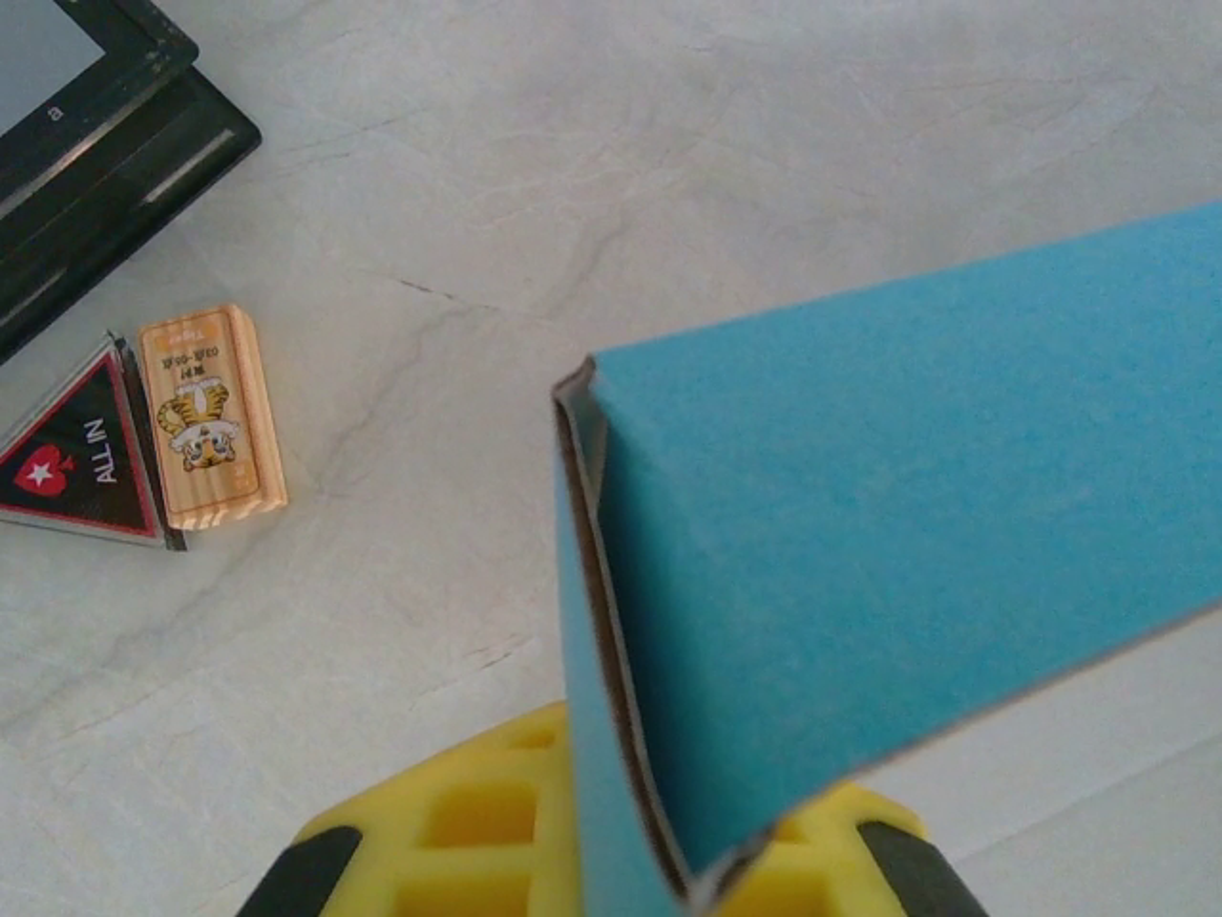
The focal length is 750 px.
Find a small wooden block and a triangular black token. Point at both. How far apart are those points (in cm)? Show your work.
Small wooden block: pixel (218, 453), depth: about 20.8 cm
Triangular black token: pixel (79, 472), depth: about 21.3 cm
Offset across the image: about 4.4 cm
Depth offset = 21.3 - 20.8 = 0.5 cm
Distance = sqrt(offset across the image^2 + depth offset^2) = sqrt(4.4^2 + 0.5^2) = 4.4 cm
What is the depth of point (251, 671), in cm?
21.1
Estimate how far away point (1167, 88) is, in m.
0.243
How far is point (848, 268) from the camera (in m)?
0.233
